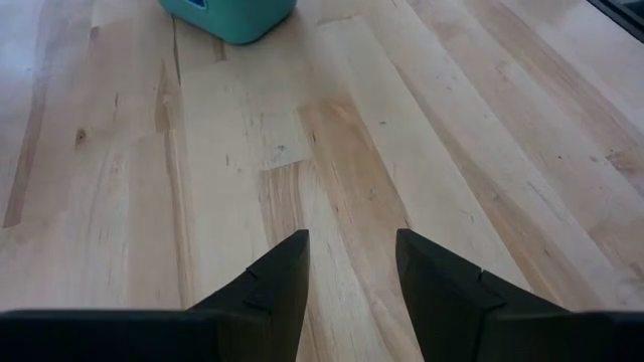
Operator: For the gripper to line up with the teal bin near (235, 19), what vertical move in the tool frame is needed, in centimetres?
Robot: Up: 9.1 cm
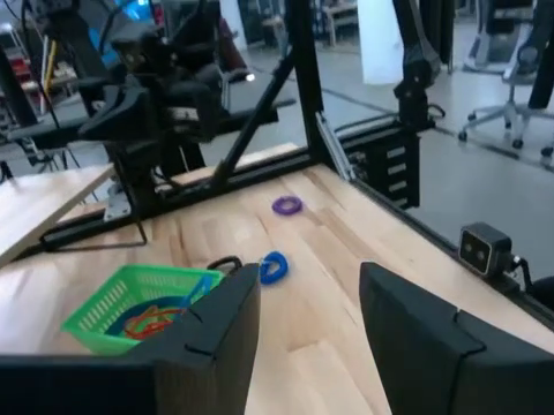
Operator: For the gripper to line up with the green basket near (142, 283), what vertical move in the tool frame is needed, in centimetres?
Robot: Down: 19.6 cm
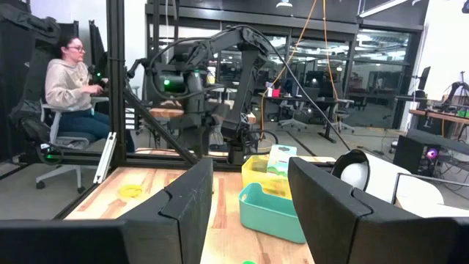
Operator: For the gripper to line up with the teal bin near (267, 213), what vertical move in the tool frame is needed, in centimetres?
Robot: Down: 24.4 cm
